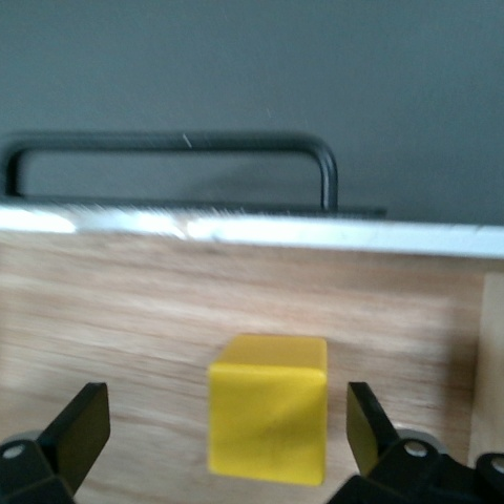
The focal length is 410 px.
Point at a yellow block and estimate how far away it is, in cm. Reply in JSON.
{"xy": [268, 406], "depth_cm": 15.6}
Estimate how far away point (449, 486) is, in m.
0.097
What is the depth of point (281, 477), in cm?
15.8
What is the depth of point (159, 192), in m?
0.331
